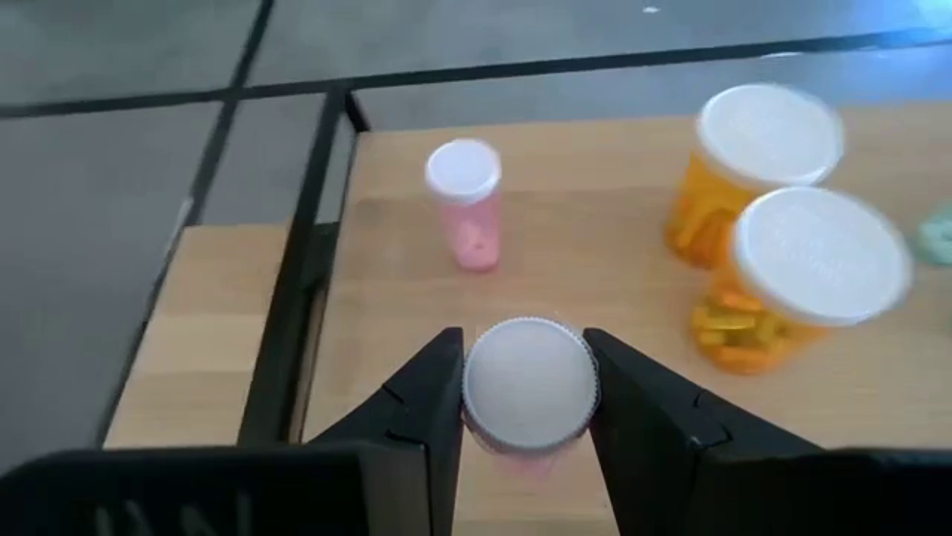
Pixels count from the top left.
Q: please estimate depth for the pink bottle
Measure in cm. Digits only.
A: 17.9
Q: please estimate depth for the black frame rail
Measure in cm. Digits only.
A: 20.5
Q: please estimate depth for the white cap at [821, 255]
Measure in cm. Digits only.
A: 14.4
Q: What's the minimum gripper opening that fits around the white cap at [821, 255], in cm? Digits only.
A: 5.0
